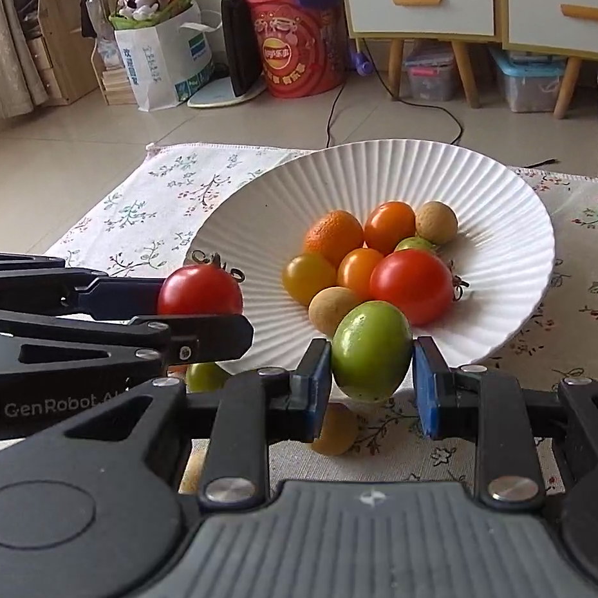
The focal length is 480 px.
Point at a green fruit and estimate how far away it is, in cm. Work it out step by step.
Pixel: (372, 352)
Opposite edges: (372, 300), (372, 402)
Size in pixels = 402 - 300 = 102 px
True size ≈ 3.0 cm
Depth = focal length · true size / size in pixels = 480 · 3.0 / 102 = 14.1 cm
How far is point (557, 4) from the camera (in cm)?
88.7
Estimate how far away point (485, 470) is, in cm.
6.1
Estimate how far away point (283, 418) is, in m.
0.092
